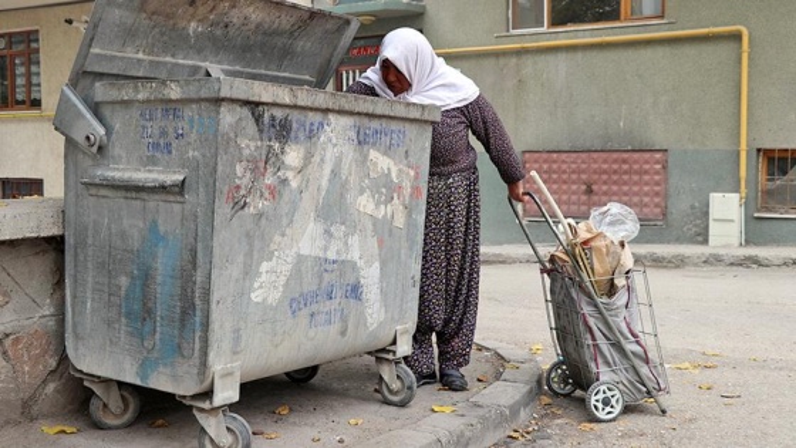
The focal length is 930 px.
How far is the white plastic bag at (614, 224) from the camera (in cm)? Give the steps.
Endpoints: (588, 221), (639, 221)
Actual size ≈ 24.6 cm
Size in pixels = 639 - 588 = 51 px
Distance = focal length · actual size / size in pixels = 930 · 24.6 / 51 = 448.6 cm
